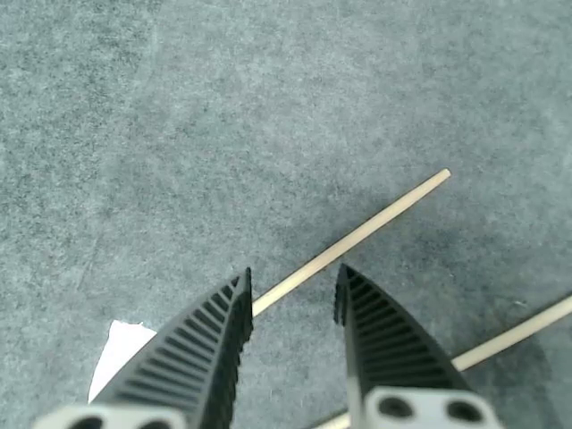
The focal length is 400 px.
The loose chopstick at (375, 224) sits 0.19 m from the camera.
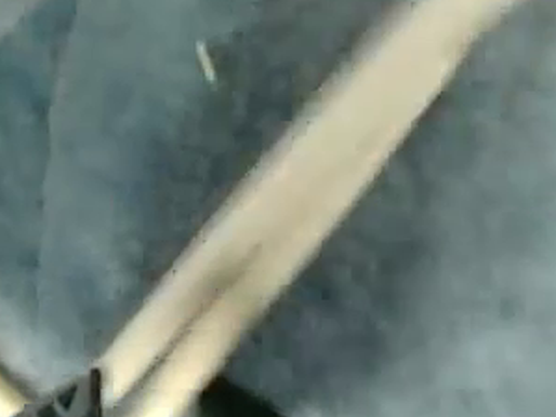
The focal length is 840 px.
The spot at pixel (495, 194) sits 0.09 m from the camera.
